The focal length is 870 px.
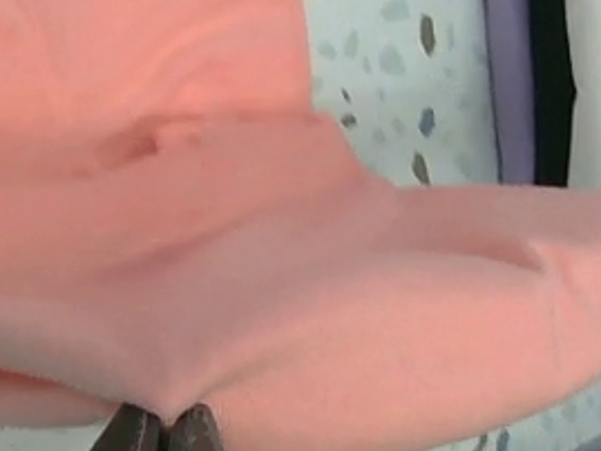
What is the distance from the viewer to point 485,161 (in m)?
0.51

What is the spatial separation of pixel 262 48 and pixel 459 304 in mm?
216

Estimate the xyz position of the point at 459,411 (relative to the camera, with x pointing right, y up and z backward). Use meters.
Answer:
(0.034, -0.041, -0.192)

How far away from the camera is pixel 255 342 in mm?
155

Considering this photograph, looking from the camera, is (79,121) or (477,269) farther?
(79,121)

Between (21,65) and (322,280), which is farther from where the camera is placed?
(21,65)

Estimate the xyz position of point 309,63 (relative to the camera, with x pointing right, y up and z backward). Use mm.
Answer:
(3, 73, -403)

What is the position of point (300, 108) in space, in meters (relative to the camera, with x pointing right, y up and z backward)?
(-0.001, 0.052, -0.396)

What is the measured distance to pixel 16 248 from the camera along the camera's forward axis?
0.28m

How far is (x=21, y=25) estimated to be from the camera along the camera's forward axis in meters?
0.30

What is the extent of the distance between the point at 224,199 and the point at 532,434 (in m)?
0.31

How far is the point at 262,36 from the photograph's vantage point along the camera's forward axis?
38.0 cm

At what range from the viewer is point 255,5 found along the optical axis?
38.0 centimetres

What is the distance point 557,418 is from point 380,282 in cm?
42.8

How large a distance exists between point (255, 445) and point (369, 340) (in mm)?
33

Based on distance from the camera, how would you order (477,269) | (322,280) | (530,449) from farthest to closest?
(530,449), (477,269), (322,280)

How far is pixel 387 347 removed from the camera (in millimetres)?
177

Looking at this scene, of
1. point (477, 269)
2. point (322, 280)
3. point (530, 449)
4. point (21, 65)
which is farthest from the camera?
point (530, 449)

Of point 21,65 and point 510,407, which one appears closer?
point 510,407

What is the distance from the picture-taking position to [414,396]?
0.18 meters

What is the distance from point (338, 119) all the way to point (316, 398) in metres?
0.27

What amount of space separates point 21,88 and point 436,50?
0.25 m

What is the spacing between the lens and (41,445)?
0.31 meters
